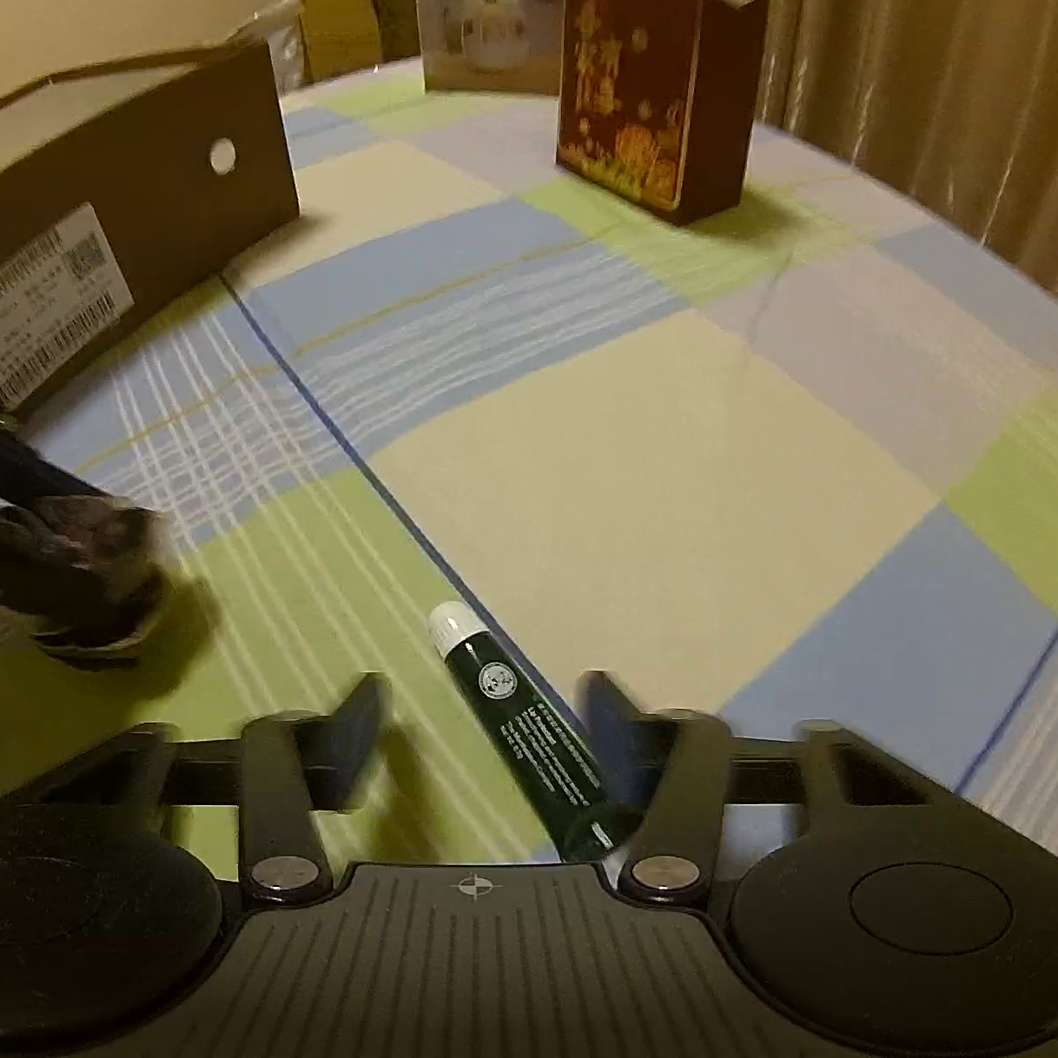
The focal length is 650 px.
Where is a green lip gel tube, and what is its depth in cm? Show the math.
Location: (555, 770)
Edges: (497, 749), (552, 708)
Apparent span = √((552 − 497)² + (749 − 708)²) = 69 px
True span ≈ 1.8 cm
Distance from the camera = focal length × true span / apparent span = 650 × 1.8 / 69 = 17.0 cm
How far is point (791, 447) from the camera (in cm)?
22.9
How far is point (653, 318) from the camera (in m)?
0.277
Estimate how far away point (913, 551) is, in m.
0.199
